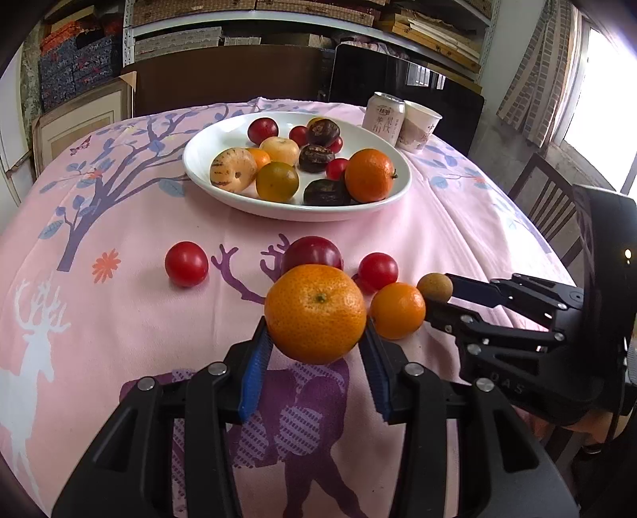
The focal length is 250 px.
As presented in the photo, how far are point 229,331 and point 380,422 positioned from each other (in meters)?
0.106

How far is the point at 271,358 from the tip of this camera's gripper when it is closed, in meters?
0.033

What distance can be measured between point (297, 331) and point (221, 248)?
11.4 centimetres

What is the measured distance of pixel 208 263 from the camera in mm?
153

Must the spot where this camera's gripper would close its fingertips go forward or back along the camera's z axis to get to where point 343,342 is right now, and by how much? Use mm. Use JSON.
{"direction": "back", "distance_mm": 35}

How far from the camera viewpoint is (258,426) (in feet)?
0.355

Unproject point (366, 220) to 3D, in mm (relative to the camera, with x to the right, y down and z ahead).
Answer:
(49, -40, 228)

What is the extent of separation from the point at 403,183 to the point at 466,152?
1420 millimetres

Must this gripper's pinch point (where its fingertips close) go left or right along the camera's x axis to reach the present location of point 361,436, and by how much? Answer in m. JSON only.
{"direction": "right", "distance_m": 0.026}

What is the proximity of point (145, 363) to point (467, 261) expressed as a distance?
28.9 centimetres

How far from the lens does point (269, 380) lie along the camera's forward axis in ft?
0.412

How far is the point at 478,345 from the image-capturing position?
0.096 metres

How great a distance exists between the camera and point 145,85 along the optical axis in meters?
0.633

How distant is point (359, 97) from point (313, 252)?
106.3 cm

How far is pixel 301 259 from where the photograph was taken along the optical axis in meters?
0.144

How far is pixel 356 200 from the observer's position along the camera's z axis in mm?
192

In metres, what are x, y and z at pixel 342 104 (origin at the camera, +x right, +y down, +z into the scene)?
(0.066, -0.381, 0.499)

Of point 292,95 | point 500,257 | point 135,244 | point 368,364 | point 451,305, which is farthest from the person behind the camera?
point 292,95

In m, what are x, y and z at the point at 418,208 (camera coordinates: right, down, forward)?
(0.120, -0.062, 0.261)

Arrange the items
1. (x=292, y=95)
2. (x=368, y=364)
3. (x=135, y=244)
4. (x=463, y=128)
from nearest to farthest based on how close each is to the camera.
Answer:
1. (x=368, y=364)
2. (x=135, y=244)
3. (x=292, y=95)
4. (x=463, y=128)

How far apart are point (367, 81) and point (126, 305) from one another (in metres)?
1.142

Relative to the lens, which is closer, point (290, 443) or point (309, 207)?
point (290, 443)

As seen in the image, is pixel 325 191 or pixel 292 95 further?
pixel 292 95

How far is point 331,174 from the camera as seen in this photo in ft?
0.783

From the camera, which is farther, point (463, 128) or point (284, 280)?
point (463, 128)

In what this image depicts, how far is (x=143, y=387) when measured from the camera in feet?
0.199

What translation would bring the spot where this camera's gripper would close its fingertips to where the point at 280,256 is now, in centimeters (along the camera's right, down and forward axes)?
(-2.5, -3.9, 5.3)
